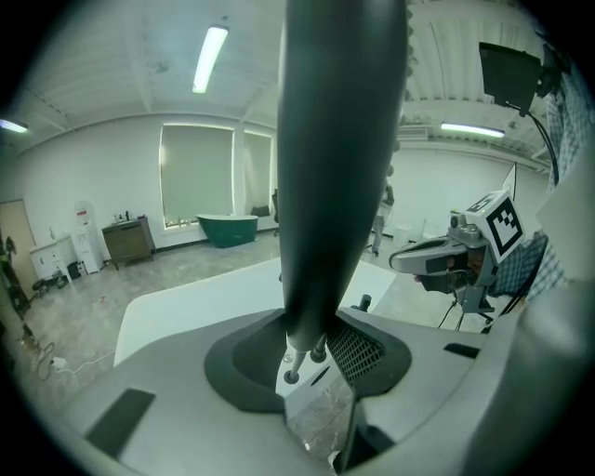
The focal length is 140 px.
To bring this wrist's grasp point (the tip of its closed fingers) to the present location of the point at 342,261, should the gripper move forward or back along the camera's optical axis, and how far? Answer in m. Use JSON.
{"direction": "back", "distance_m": 0.038}

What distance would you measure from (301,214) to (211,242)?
10.231 feet

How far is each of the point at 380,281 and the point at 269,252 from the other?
205.9 centimetres

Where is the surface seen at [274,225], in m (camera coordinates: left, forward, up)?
(0.773, 3.914, 0.327)

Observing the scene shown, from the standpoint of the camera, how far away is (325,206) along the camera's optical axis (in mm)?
62

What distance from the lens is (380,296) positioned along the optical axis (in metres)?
0.677

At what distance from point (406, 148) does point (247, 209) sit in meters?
4.510

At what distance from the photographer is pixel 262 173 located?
3.439 metres

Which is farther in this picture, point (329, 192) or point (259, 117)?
point (259, 117)

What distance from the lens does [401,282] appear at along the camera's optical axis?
1.709 metres

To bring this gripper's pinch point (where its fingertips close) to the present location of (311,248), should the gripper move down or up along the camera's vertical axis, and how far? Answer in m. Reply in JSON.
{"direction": "up", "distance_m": 0.048}

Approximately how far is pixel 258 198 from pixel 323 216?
12.536 ft

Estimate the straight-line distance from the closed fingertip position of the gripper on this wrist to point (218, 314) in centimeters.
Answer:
67.5

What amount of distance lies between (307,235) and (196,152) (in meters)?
3.655

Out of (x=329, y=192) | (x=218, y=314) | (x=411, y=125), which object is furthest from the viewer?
(x=411, y=125)

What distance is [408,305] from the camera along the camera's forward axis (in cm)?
126.9

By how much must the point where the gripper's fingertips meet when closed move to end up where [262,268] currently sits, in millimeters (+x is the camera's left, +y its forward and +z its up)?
(280, 828, -162)

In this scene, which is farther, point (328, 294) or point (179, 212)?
point (179, 212)

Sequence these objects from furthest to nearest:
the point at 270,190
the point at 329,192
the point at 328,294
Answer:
the point at 270,190 → the point at 328,294 → the point at 329,192

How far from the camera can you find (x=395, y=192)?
3.411m

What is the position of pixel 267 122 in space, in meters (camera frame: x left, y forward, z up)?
(0.821, 2.729, 2.708)

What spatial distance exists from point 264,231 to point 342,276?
150.79 inches

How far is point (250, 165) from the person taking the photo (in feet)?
10.404

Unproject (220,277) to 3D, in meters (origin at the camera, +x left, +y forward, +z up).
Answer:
(0.497, 0.775, -0.248)

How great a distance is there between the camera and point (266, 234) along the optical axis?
351.2 centimetres

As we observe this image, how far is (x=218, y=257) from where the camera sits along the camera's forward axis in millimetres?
2229

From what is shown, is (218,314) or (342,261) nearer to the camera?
(342,261)
